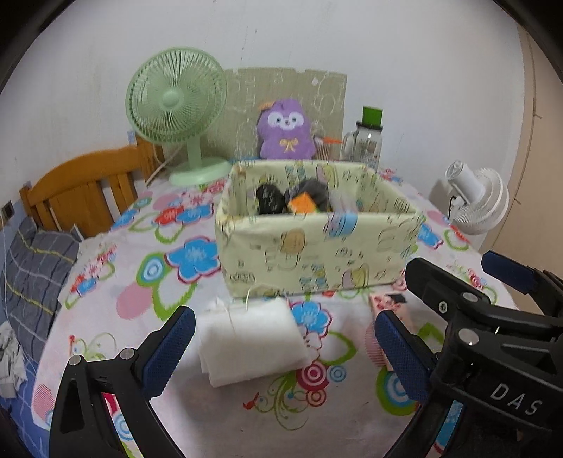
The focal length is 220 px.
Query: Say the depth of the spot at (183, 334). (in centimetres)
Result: 9.4 centimeters
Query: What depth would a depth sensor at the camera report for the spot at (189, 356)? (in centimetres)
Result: 16.9 centimeters
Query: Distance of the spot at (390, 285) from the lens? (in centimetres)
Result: 24.0 centimeters
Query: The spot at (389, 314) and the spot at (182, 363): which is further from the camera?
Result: The spot at (182, 363)
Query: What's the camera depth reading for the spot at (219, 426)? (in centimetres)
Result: 12.1 centimeters
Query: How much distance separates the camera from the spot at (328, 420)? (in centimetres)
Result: 12.8 centimeters
